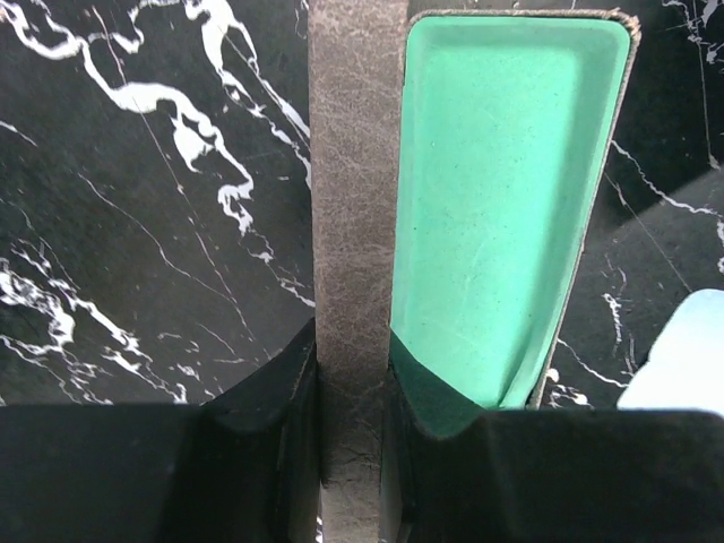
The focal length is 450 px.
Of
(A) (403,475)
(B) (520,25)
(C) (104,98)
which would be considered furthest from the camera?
(C) (104,98)

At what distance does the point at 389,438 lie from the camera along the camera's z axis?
0.344 ft

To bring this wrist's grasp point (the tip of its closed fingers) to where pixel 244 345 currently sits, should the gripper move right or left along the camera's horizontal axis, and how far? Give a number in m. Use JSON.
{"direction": "left", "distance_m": 0.056}

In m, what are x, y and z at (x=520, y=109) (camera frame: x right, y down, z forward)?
(0.058, -0.057, 0.152)

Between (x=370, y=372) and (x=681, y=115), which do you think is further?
(x=681, y=115)

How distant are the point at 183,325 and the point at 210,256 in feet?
0.15

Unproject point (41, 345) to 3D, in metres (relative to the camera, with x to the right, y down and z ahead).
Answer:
(-0.182, 0.042, 0.255)

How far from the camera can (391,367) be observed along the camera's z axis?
10.4 cm

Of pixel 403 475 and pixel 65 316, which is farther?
pixel 65 316

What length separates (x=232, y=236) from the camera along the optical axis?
209mm

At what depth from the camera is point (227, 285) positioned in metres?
0.22

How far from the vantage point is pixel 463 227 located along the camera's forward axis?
172mm

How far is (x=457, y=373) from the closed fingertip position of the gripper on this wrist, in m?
0.07

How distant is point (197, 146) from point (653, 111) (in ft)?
0.60

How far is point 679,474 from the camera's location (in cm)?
3.0

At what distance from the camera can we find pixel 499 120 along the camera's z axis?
6.08 inches

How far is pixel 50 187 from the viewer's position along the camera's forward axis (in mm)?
210

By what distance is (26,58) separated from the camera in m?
0.19

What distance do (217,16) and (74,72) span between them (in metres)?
0.07

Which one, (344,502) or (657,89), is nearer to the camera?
(344,502)

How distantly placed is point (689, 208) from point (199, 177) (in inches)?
8.17

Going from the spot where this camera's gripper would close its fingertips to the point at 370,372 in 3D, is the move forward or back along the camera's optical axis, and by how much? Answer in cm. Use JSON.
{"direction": "back", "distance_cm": 4.4}

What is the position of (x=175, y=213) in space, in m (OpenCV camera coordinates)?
(-0.084, -0.029, 0.208)

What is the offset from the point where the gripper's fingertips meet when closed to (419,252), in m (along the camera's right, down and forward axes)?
(0.028, -0.027, 0.028)

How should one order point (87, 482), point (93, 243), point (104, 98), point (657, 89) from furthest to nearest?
1. point (93, 243)
2. point (104, 98)
3. point (657, 89)
4. point (87, 482)

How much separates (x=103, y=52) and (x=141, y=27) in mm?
21

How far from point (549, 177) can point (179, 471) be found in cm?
15.5
